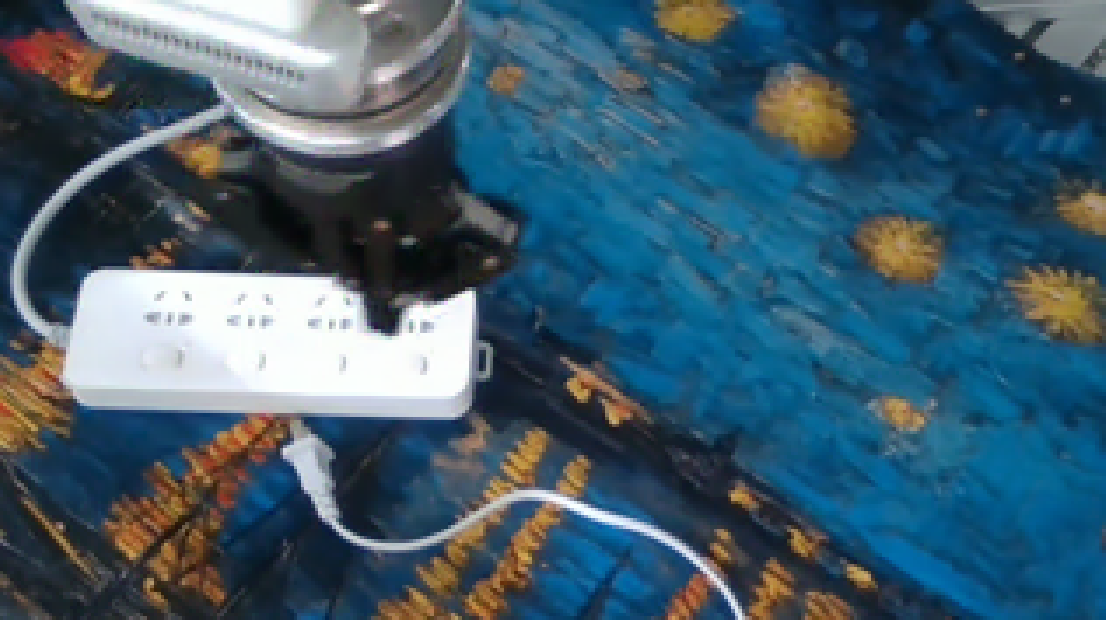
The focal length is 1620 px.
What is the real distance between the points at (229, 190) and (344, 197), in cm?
8.6
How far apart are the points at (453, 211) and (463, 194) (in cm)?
1.2
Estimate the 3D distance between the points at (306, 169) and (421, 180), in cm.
4.3
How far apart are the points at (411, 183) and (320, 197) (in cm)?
3.2
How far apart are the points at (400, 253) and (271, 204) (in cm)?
5.5
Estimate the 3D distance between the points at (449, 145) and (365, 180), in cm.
4.1
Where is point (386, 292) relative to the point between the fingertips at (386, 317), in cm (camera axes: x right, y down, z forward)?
0.6, -0.8, -4.4
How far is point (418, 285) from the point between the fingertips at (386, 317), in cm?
6.0
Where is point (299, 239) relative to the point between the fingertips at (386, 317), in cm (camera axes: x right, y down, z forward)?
-2.8, -2.9, -5.4
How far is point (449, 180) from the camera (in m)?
0.598
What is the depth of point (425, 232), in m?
0.617
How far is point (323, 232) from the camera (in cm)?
62.7
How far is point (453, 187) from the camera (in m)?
0.607
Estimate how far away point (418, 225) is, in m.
0.614
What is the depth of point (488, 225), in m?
0.616
